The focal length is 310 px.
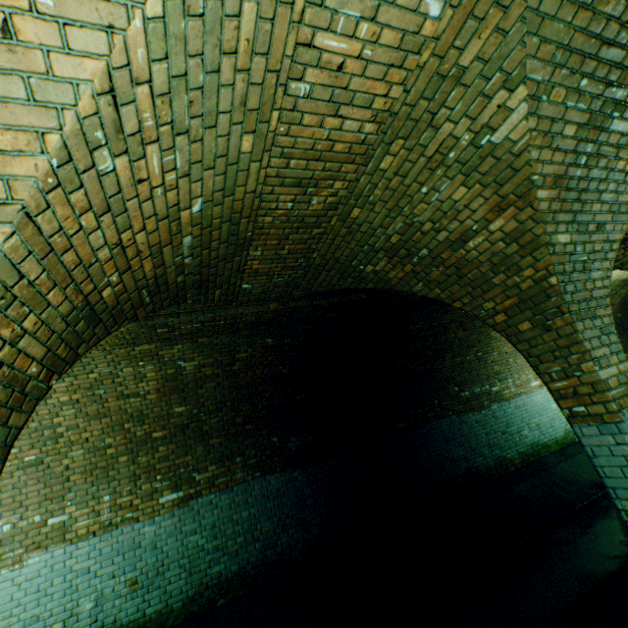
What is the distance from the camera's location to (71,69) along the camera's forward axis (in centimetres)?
124

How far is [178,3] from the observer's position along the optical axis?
51.3 inches

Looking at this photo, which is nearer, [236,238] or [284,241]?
[236,238]

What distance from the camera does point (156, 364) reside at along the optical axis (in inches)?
208

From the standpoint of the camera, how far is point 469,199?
2.85 meters

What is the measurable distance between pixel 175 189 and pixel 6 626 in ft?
21.7

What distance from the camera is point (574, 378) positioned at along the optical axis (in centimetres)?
303

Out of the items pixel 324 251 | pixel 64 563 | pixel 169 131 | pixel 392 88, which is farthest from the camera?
pixel 64 563

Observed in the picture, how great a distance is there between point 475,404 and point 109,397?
27.7ft

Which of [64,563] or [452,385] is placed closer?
[64,563]

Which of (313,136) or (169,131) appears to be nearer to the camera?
(169,131)

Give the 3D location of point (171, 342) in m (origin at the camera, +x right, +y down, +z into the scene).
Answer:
(-2.31, 0.47, 5.09)

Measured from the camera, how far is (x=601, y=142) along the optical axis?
2645mm

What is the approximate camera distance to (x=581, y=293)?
120 inches

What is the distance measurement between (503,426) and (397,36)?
933 centimetres

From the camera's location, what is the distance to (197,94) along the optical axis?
66.1 inches

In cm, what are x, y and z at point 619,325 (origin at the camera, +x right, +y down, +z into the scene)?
(1141, 42, 1172)

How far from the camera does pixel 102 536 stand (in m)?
5.08

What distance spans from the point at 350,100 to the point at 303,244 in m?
1.64

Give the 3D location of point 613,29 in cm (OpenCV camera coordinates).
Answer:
(195, -185, 204)

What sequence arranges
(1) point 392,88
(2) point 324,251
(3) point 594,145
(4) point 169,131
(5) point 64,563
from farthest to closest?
(5) point 64,563, (2) point 324,251, (3) point 594,145, (1) point 392,88, (4) point 169,131

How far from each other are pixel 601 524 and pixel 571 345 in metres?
5.33

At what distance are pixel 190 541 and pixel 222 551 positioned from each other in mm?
579
